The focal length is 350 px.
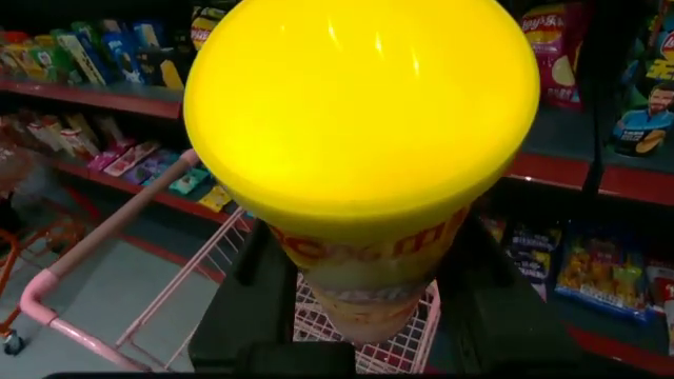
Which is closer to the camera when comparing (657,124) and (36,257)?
(657,124)

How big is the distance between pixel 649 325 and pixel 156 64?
133.7 centimetres

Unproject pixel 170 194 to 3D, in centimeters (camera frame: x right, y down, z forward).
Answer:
(-59.9, -0.8, 123.3)

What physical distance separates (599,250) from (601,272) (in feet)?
0.20

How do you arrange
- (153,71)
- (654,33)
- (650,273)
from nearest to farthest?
(654,33) → (650,273) → (153,71)

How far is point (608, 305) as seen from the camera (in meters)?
0.72

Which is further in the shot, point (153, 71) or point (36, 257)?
point (36, 257)

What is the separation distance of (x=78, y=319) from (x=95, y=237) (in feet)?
4.32

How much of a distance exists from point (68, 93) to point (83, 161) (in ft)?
1.86

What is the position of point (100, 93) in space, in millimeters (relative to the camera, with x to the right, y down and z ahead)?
(-726, -319, 1049)

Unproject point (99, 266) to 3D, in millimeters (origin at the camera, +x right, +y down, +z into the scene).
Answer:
(-1243, 370, 1792)

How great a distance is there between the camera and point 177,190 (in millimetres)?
1247

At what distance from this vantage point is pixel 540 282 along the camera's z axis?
792mm

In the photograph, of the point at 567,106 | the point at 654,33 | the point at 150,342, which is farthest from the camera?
the point at 150,342

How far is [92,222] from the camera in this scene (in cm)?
200.3

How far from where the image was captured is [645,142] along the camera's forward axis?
0.47m

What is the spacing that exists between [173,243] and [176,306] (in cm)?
29.1

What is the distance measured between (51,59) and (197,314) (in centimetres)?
109.0

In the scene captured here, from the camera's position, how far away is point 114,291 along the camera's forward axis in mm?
1673

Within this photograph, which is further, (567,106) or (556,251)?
(556,251)

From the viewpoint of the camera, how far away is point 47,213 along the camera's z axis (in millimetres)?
2152

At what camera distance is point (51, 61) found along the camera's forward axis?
1130 mm

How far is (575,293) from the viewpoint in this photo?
74.5 cm
